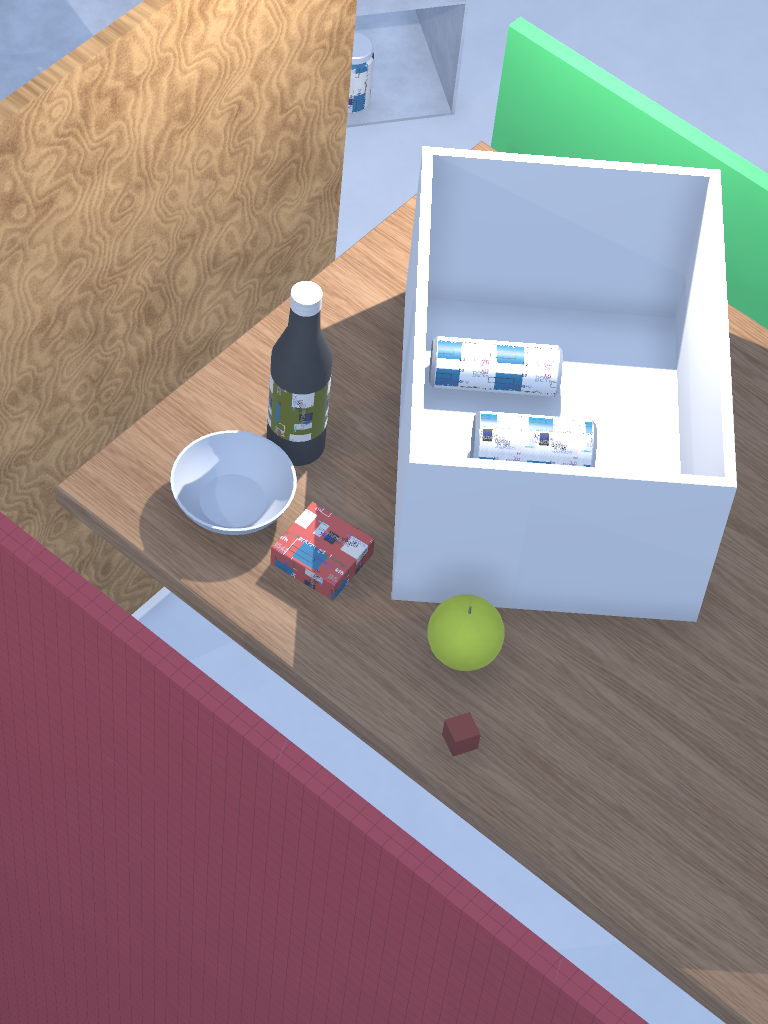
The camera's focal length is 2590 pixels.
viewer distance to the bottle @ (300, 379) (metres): 2.51
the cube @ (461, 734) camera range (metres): 2.41
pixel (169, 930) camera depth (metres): 2.15
